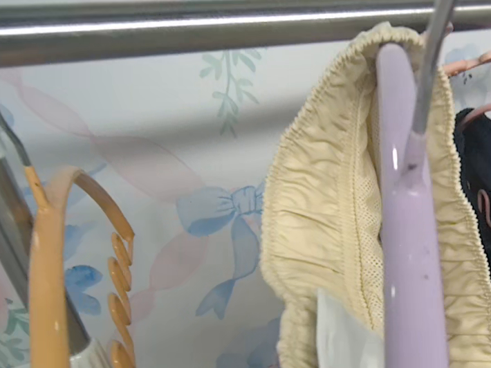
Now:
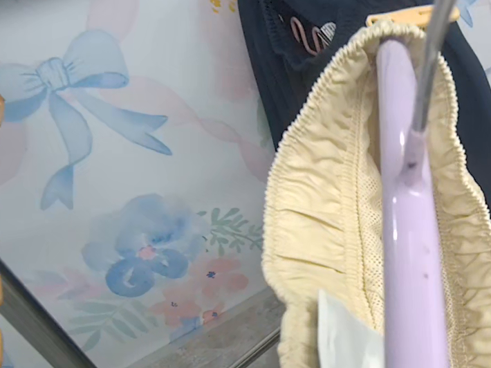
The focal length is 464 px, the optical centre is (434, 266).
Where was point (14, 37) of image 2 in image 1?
[223, 165]
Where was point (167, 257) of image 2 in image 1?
out of view
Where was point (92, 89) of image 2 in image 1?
hidden
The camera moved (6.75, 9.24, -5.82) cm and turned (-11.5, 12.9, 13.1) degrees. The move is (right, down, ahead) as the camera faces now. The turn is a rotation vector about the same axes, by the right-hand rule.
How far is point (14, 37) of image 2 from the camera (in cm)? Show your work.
Match in image 1: (223, 165)
Lens distortion: small, but non-square pixels can throw off triangulation
Depth ≈ 47.5 cm
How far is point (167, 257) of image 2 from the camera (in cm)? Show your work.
Match in image 1: out of view, so can't triangulate
Depth ≈ 67.9 cm
